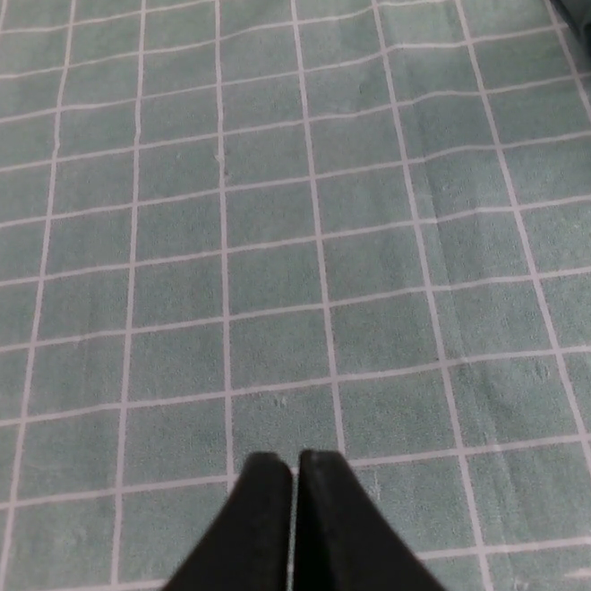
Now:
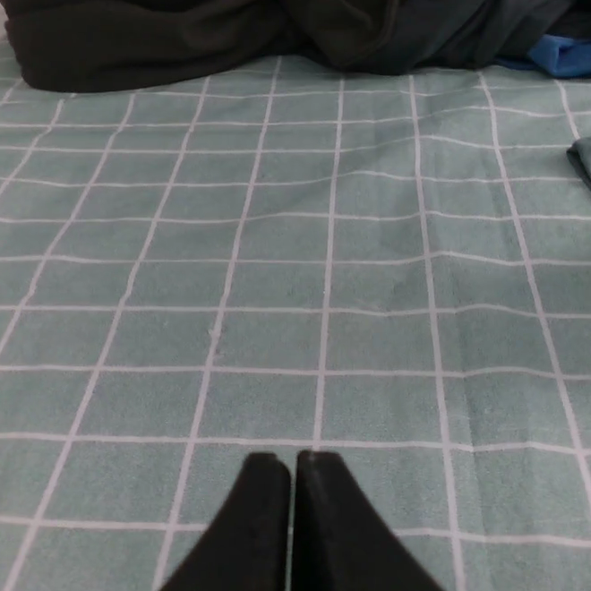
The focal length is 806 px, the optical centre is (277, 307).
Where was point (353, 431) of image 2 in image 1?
[344, 222]
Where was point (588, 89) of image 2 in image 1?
out of view
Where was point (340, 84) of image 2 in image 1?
out of view
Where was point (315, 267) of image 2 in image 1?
[290, 79]
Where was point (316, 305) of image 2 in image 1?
[298, 117]
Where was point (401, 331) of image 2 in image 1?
[370, 128]
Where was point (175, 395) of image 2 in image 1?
[201, 216]
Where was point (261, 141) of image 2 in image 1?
out of view
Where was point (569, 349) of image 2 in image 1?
[506, 121]
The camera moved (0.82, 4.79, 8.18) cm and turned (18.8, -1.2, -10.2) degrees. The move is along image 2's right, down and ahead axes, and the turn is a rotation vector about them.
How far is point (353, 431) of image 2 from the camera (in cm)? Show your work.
Match in image 1: (344, 222)
Lens distortion: small
Without the rotation = (344, 222) rotated by (-18.8, 1.2, 10.2) degrees = (353, 504)
Parallax in y = 504 - 431 = 73 px
Pixels from centre = 504 - 307 = 197 px
Depth = (focal length * move down - pixels from centre * move ahead) / parallax = (806 * 4.79 - 197 * 8.18) / 73 = (3860.74 - 1611.46) / 73 = 2249.28 / 73 = 30.8 cm
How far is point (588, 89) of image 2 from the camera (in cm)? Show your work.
Match in image 1: out of view, so can't triangulate
Depth by eye: about 53.4 cm
